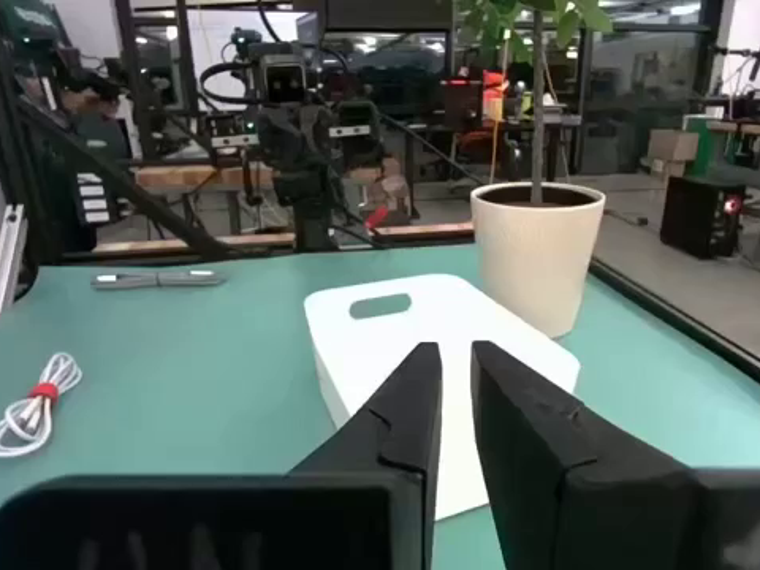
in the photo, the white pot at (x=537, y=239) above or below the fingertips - above
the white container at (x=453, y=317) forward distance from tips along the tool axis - 30.8cm
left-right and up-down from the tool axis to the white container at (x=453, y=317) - right 2.0cm, down 12.9cm
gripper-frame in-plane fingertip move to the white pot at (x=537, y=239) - right 9.7cm, down 7.2cm
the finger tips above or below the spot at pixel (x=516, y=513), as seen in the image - above
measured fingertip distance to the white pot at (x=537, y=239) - 37.0cm
